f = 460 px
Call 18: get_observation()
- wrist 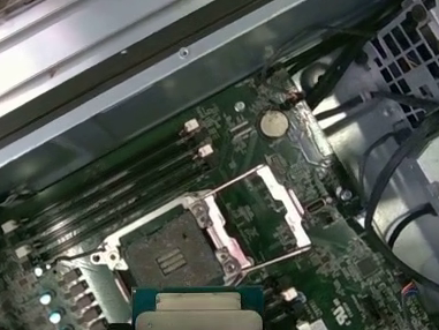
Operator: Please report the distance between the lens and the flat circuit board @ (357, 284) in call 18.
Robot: ~34.0 centimetres
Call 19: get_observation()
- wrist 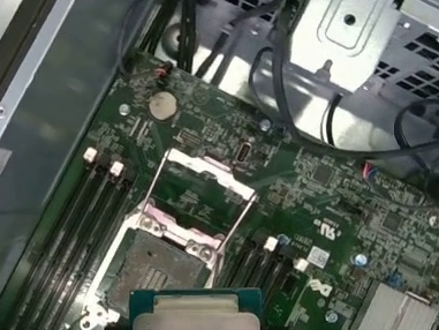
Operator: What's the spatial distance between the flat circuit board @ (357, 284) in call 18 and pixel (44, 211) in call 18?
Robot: ~23.3 centimetres
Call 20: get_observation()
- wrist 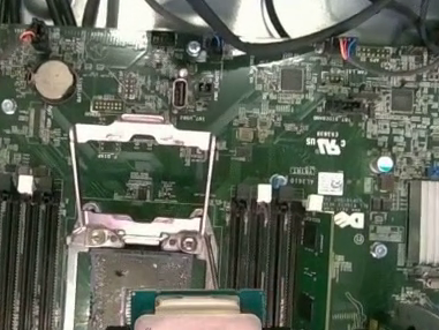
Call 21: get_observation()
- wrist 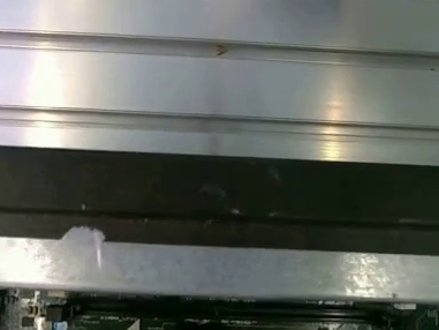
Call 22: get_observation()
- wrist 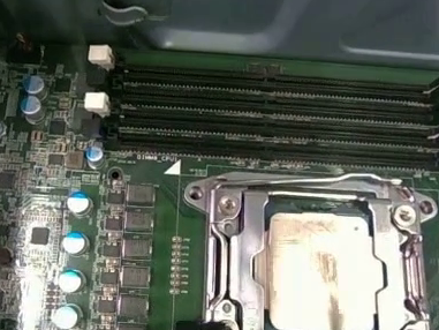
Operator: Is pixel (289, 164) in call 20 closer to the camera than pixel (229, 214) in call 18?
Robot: yes
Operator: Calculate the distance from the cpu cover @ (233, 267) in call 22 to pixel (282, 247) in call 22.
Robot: ~2.0 centimetres
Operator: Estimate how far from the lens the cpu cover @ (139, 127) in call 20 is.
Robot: ~22.9 centimetres
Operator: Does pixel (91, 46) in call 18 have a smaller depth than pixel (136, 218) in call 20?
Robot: no
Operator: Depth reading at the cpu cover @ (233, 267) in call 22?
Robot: ~17.0 centimetres
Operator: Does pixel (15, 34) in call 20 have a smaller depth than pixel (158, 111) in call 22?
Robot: no
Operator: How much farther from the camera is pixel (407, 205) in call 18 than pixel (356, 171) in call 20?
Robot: 11.8 centimetres
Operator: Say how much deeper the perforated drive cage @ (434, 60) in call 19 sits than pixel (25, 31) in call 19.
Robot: ~12.1 centimetres
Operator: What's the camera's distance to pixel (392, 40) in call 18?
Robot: ~32.4 centimetres
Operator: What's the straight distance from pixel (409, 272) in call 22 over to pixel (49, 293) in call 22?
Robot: ~13.6 centimetres
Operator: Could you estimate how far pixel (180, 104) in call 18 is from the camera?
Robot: ~32.1 centimetres
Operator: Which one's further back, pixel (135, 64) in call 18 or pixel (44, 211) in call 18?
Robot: pixel (44, 211) in call 18
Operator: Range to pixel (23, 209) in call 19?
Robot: ~27.1 centimetres
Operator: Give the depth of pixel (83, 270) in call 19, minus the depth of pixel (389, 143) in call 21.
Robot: 5.3 centimetres
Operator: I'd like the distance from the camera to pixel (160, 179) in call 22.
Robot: ~18.1 centimetres
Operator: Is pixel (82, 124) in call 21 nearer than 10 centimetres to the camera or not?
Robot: no
